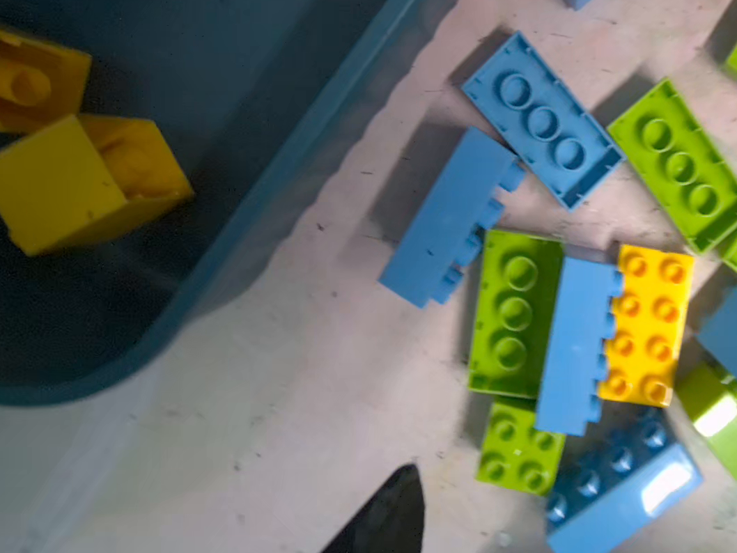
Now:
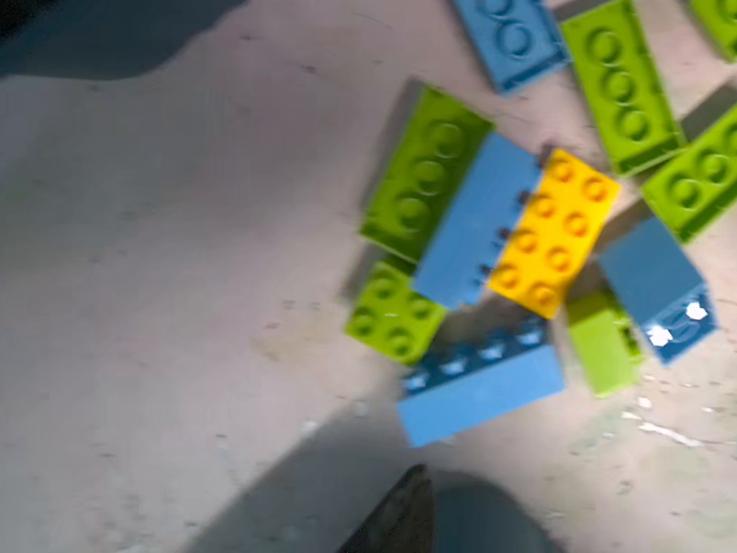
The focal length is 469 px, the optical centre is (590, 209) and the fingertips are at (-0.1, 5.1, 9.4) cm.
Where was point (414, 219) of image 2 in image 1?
[512, 355]
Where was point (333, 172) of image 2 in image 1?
[426, 326]
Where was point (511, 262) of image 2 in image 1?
[616, 368]
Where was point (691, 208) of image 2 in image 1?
out of view
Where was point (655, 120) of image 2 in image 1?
[721, 187]
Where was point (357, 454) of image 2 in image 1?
out of view
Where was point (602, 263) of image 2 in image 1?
[700, 338]
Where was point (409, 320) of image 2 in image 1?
[535, 452]
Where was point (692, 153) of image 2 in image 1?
out of view
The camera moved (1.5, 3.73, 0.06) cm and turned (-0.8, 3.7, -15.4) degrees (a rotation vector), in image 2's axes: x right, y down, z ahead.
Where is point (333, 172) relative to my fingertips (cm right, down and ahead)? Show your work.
Match in image 1: (426, 326)
Lens distortion: small, but non-square pixels can throw off triangulation
Depth: about 19.8 cm
Right of the camera = (x - centre x) * depth / focal length = (333 - 590) * 19.8 / 469 = -10.8 cm
Down from the camera = (y - centre y) * depth / focal length = (172 - 209) * 19.8 / 469 = -1.6 cm
Offset = (right, down, depth) - fingertips = (-10.8, -1.6, 19.8) - (-0.1, 5.1, 9.4) = (-10.7, -6.7, 10.4) cm
Would closing now pinch that exact spot? no
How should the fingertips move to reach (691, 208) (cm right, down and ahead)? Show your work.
Match in image 1: out of view, so can't triangulate
Depth: about 20.5 cm
Right of the camera = (x - centre x) * depth / focal length = (691 - 590) * 20.5 / 469 = 4.4 cm
Down from the camera = (y - centre y) * depth / focal length = (208 - 209) * 20.5 / 469 = 0.0 cm
Offset = (right, down, depth) - fingertips = (4.4, 0.0, 20.5) - (-0.1, 5.1, 9.4) = (4.5, -5.1, 11.1) cm
Would closing now pinch that exact spot? no
